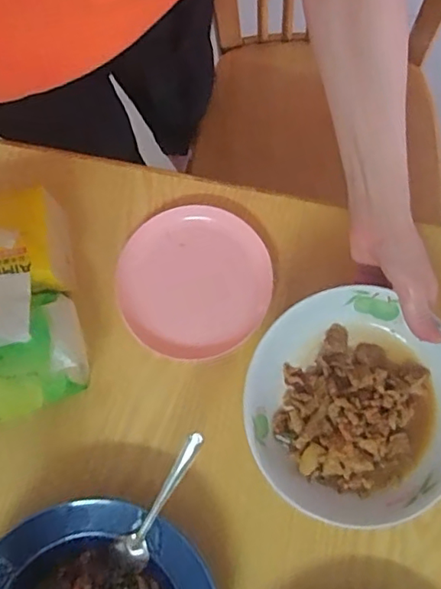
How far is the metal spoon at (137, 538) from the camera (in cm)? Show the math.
Edge pixels: (203, 439), (120, 559)
Real size across the line of sight ≈ 12.0 cm
Apparent size = √((203 - 120)² + (559 - 439)²) = 146 px
Focal length ≈ 550 px
Distance = focal length · real size / apparent size = 550 · 12.0 / 146 = 45.2 cm
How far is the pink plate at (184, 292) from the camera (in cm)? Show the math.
Edge pixels: (115, 283), (274, 283)
Real size across the line of sight ≈ 15.5 cm
Apparent size = 274 - 115 = 159 px
Distance = focal length · real size / apparent size = 550 · 15.5 / 159 = 53.6 cm
